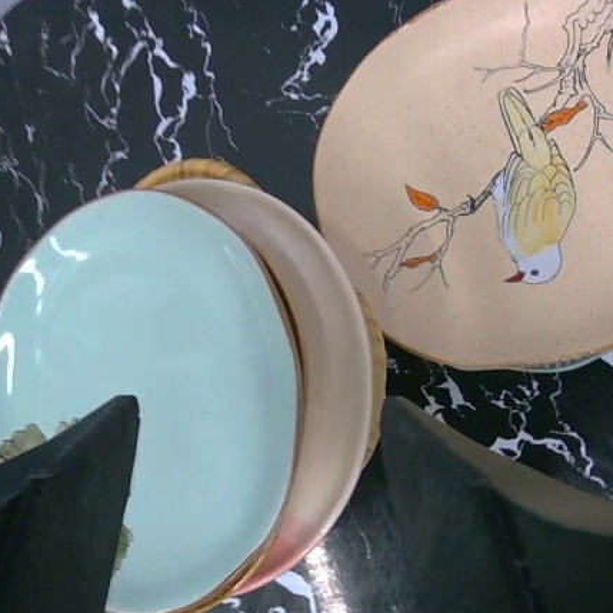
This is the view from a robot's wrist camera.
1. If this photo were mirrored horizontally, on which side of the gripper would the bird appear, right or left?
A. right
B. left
B
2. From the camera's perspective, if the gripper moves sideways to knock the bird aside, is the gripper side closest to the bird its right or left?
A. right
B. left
A
